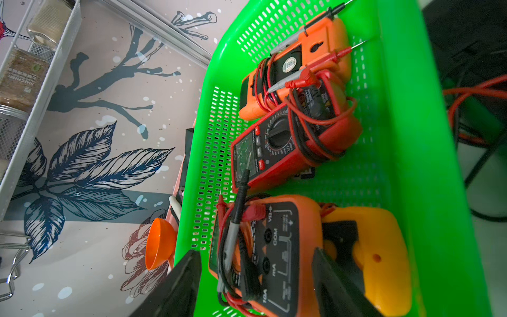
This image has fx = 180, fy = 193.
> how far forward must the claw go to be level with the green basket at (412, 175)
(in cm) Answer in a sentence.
In the gripper's forward direction, the gap from the tips to the green basket at (412, 175) measures 0.7 cm.
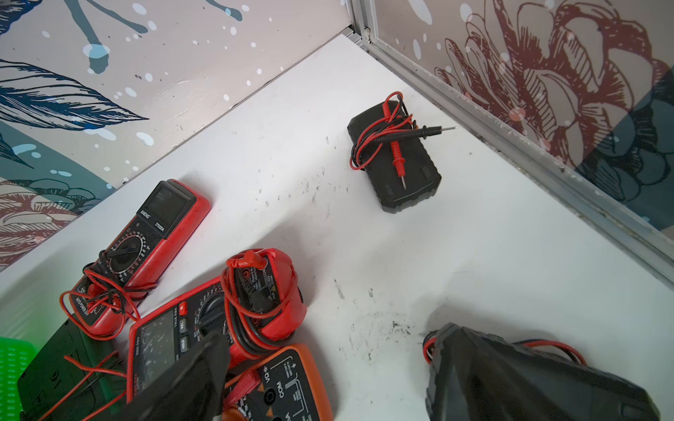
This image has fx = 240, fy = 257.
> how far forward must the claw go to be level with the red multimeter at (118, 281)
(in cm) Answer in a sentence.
In the gripper's forward direction, the gap from the tips to the red multimeter at (118, 281) measures 15.2 cm.
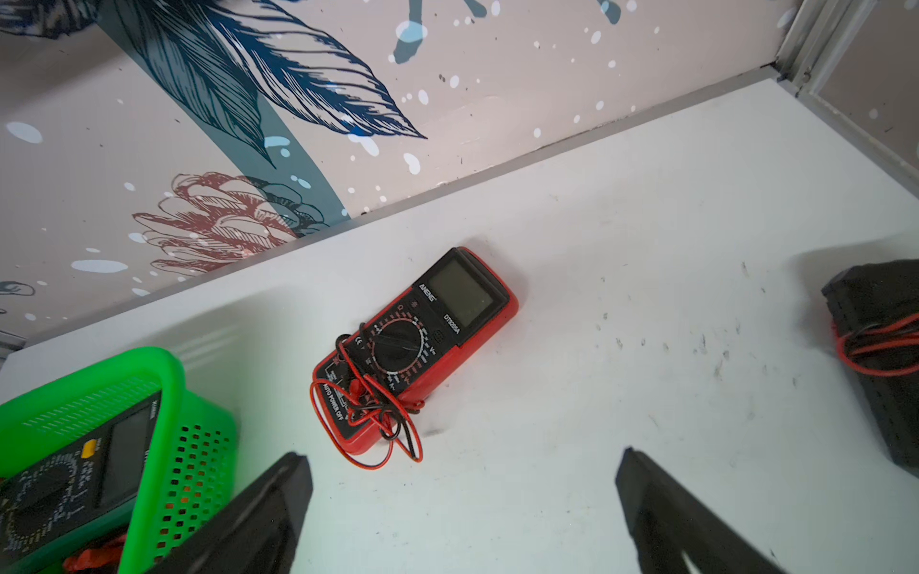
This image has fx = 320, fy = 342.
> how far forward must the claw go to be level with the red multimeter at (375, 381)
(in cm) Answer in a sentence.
In the gripper's forward direction, the gap from the tips to the red multimeter at (375, 381) measures 13.8 cm.
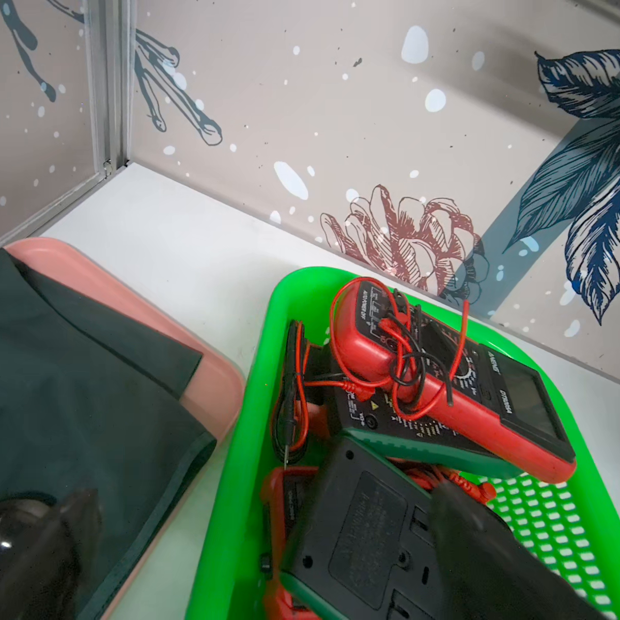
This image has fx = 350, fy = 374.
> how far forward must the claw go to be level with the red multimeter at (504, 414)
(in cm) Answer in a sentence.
In the gripper's forward direction, the gap from the tips to the red multimeter at (504, 414) measures 11.8 cm.
